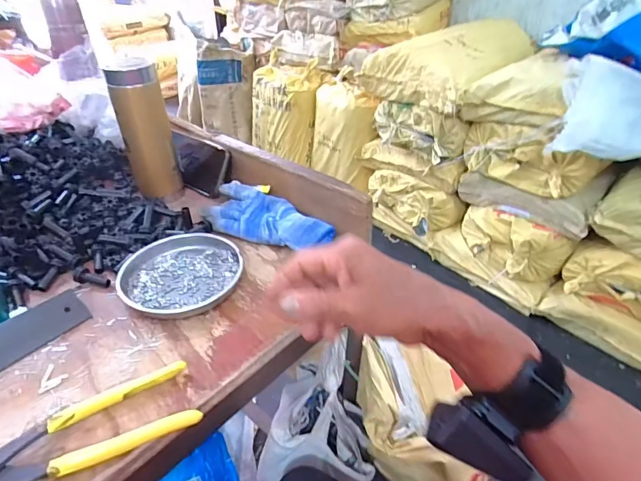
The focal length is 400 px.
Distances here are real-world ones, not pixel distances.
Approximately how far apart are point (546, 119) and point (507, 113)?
0.120 meters

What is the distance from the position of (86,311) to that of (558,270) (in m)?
1.500

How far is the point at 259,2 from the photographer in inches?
85.74

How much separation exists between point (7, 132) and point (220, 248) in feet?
1.339

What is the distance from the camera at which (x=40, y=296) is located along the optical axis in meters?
0.437

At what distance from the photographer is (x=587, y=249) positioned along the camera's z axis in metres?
1.294

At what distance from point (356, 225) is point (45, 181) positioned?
0.439 m

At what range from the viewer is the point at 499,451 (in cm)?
26.6

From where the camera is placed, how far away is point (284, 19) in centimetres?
210.7

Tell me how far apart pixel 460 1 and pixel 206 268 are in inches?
70.91

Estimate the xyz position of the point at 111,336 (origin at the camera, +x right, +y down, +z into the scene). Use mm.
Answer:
(-204, 94, 392)

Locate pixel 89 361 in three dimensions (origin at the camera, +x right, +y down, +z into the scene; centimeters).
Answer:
(-21.2, 11.1, 36.9)

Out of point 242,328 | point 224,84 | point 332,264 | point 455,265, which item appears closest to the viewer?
point 332,264

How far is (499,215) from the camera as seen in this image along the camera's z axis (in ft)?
4.719

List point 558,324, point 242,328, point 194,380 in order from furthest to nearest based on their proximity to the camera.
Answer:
point 558,324
point 242,328
point 194,380

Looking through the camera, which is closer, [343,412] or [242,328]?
[242,328]

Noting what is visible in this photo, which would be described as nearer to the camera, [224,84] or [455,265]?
[455,265]

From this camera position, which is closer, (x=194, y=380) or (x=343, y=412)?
(x=194, y=380)

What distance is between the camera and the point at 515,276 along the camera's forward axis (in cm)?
146.3

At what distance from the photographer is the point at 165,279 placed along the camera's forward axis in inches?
18.04

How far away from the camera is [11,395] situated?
0.339m

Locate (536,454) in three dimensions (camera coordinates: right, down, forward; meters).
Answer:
(0.147, 0.146, 0.274)

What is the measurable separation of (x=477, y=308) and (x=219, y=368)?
0.230m
